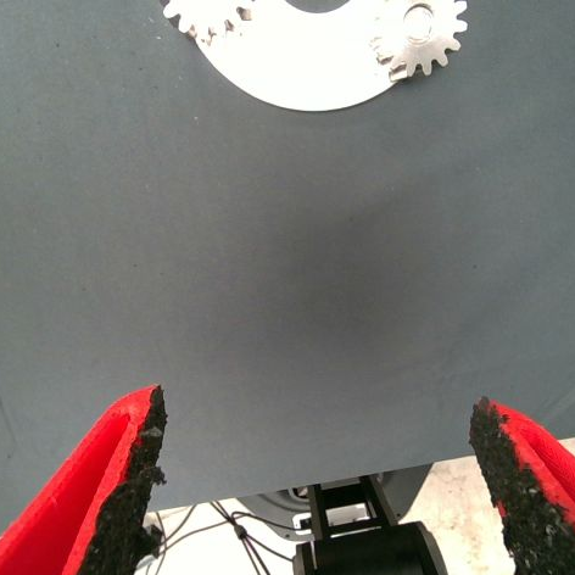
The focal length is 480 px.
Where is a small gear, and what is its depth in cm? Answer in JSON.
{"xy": [417, 29], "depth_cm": 23.4}
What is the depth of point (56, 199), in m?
0.259
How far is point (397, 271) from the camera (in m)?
0.287
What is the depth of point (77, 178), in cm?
25.6
